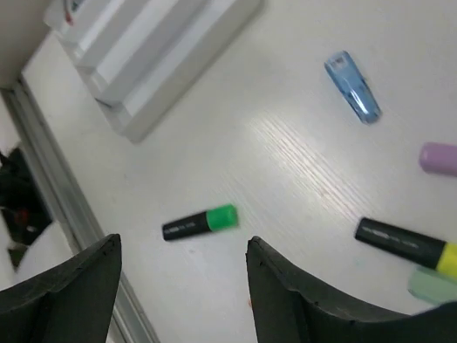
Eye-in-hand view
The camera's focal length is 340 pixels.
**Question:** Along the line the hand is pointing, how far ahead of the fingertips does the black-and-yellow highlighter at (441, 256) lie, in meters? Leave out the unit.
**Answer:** 0.072

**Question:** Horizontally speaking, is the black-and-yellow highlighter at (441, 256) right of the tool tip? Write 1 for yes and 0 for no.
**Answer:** 1

